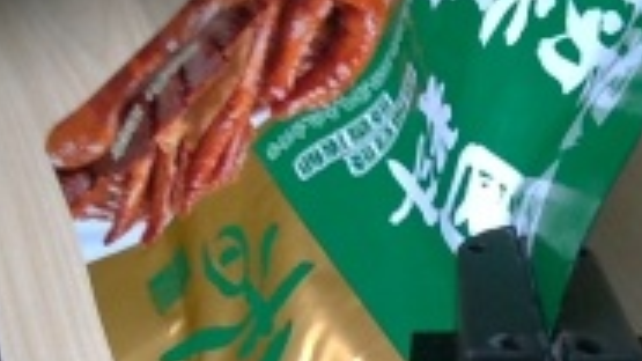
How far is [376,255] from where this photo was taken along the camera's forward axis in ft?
0.558

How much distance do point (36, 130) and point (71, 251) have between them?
5.9 centimetres

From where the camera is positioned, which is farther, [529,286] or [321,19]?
[321,19]

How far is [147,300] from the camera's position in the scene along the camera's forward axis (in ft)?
0.710

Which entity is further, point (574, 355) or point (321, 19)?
point (321, 19)

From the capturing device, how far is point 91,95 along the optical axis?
0.865 ft

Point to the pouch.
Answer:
(473, 147)

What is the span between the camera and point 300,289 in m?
0.184

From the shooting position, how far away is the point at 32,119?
288mm

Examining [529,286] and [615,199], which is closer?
[529,286]

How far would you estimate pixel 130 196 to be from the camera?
0.770 feet

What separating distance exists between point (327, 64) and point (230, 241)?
0.054 meters

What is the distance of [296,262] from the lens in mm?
188

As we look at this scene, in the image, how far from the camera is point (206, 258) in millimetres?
210

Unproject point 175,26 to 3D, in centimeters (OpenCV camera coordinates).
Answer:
(-4.4, -4.8, 25.0)

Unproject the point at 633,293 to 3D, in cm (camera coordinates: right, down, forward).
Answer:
(6.3, 2.3, 14.3)

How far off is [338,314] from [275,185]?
0.148ft

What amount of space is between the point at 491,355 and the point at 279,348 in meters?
0.109
